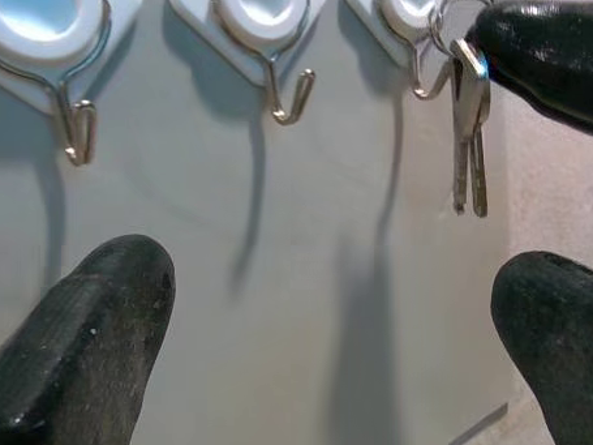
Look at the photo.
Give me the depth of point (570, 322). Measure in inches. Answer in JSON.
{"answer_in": 3}
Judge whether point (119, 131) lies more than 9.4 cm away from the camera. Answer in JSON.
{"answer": true}
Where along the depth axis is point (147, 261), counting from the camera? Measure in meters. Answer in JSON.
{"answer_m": 0.09}
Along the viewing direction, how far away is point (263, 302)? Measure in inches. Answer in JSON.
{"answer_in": 7}
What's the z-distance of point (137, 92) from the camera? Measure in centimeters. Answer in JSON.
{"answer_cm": 14}
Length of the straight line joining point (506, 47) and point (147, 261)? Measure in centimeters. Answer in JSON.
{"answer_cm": 12}
